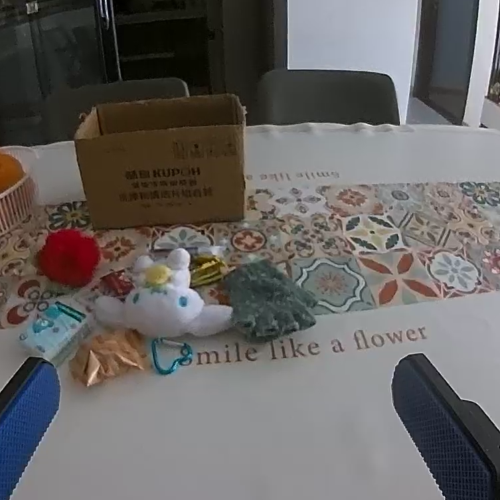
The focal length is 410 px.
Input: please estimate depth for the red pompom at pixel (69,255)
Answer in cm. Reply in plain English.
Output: The distance between the lens and the red pompom at pixel (69,255) is 47.1 centimeters.
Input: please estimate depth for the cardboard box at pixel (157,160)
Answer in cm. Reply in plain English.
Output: The distance between the lens and the cardboard box at pixel (157,160) is 53.4 centimeters.
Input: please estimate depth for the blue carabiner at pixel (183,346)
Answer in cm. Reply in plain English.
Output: The distance between the lens and the blue carabiner at pixel (183,346) is 41.9 centimeters.
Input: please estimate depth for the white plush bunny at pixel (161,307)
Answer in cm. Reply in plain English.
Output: The distance between the lens and the white plush bunny at pixel (161,307) is 40.6 centimeters.
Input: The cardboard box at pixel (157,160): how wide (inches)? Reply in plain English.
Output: The true width of the cardboard box at pixel (157,160) is 8.8 inches.
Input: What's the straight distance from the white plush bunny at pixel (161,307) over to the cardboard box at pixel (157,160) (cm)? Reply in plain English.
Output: The Euclidean distance from the white plush bunny at pixel (161,307) to the cardboard box at pixel (157,160) measures 21.8 centimeters.
